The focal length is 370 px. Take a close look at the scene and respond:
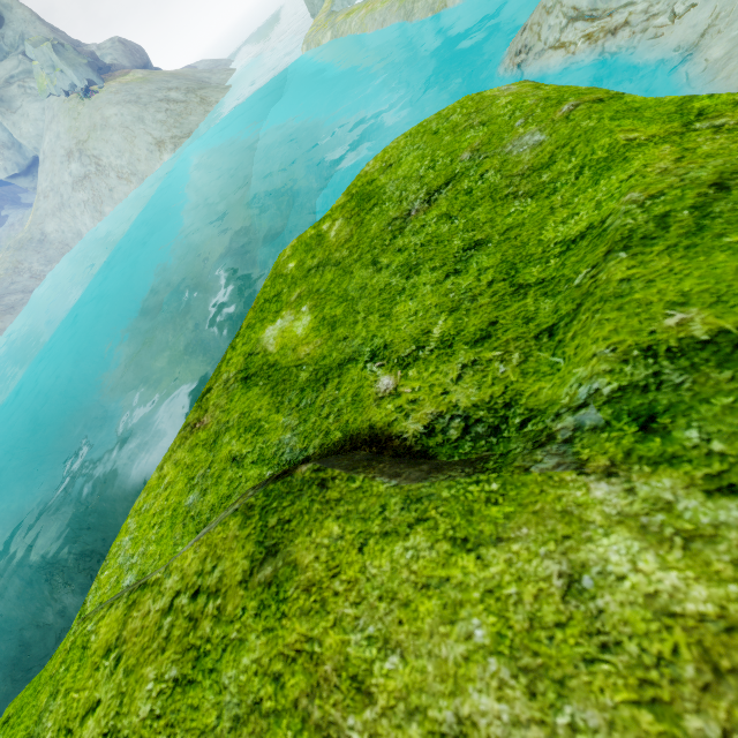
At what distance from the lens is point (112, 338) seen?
78.4 ft

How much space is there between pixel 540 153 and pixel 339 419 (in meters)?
0.97

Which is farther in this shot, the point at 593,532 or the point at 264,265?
the point at 264,265

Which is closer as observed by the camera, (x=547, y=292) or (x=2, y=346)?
(x=547, y=292)

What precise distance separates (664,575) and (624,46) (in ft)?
29.4

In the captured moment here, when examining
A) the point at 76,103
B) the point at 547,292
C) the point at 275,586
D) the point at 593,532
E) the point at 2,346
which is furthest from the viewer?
the point at 76,103

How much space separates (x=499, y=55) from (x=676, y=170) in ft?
35.1

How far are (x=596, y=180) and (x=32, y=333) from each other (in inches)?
1322

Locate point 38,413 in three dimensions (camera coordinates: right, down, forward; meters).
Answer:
(-19.40, 2.61, 21.67)

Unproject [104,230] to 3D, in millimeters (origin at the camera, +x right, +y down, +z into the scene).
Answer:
(-22636, -11885, 31562)

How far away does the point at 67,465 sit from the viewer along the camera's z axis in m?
19.2

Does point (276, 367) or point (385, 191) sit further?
point (385, 191)

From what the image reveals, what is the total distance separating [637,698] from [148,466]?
23.1 m

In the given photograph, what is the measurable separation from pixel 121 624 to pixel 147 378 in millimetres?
25400

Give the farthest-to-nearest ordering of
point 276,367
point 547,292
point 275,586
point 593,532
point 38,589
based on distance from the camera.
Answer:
point 38,589 > point 276,367 > point 547,292 > point 275,586 > point 593,532

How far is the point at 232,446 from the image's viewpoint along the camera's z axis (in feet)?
4.11

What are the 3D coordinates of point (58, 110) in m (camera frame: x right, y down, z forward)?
(-27.82, -23.17, 33.03)

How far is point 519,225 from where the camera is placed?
1.04 metres

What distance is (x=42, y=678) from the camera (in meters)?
0.94

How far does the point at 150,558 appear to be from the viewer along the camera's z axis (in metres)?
1.19

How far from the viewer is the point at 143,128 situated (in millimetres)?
31250

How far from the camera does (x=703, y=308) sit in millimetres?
583

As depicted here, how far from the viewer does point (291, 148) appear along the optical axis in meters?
20.3
